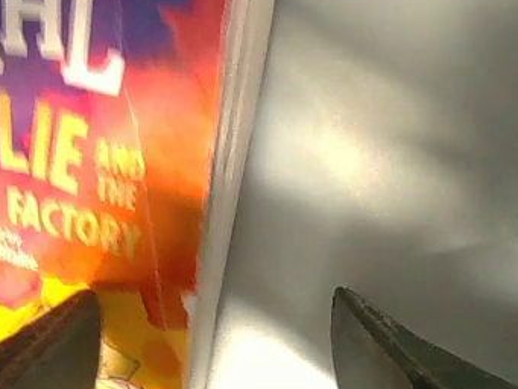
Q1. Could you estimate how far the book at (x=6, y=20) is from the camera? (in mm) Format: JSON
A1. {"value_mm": 130}

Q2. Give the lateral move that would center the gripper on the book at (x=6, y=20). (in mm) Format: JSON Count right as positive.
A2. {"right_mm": -46}

